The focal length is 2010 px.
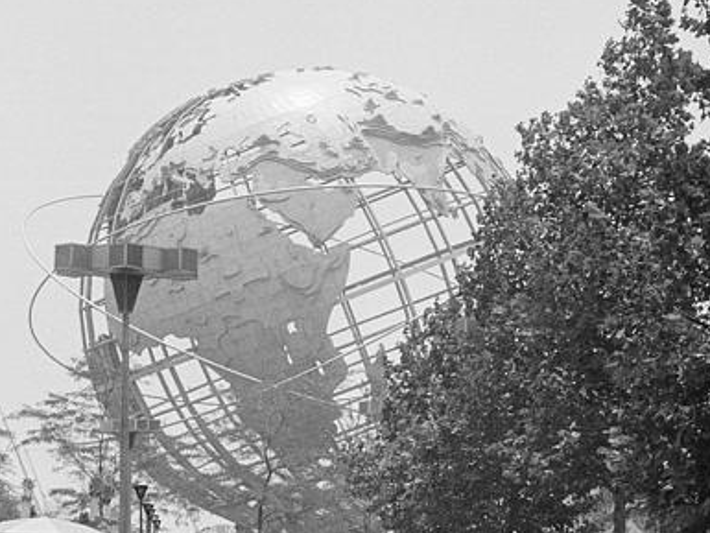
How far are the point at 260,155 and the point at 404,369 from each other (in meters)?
17.3

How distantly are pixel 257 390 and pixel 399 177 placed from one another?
34.4 ft

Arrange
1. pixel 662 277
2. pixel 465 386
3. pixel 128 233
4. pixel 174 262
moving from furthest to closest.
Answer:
pixel 128 233 > pixel 465 386 > pixel 174 262 > pixel 662 277

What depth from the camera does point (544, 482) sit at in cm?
3618

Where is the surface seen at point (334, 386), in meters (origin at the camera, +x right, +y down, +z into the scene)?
(-0.79, 4.66, 78.02)

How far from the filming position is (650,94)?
2268 cm

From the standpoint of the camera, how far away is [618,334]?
71.7ft

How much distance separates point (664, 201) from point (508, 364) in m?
20.5

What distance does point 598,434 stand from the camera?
33228 mm

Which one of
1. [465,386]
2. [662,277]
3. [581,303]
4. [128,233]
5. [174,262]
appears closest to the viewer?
[662,277]

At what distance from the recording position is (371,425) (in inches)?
3008

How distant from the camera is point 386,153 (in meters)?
72.4

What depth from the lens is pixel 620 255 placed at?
73.9ft

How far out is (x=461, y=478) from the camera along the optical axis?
151ft

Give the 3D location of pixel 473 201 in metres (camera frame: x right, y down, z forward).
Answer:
(4.15, -2.26, 70.72)

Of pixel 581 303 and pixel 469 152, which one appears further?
pixel 469 152

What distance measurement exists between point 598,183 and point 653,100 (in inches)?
207

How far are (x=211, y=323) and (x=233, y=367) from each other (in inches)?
79.9

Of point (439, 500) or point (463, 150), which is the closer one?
point (439, 500)

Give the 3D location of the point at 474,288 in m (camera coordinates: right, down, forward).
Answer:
(2.67, 0.49, 44.77)

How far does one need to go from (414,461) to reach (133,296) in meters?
18.0

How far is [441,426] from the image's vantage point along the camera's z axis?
47.4m

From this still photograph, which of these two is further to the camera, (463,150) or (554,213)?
(463,150)
